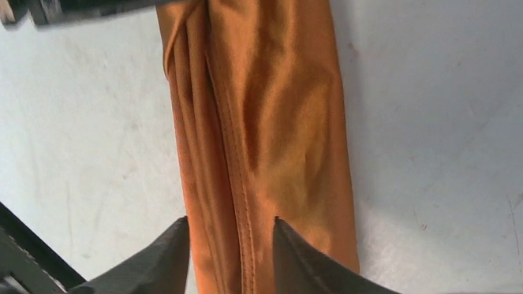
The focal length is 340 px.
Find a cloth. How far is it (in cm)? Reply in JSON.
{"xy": [252, 71], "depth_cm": 15.9}
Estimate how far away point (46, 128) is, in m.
0.253
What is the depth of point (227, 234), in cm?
18.1
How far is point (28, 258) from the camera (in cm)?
31.3
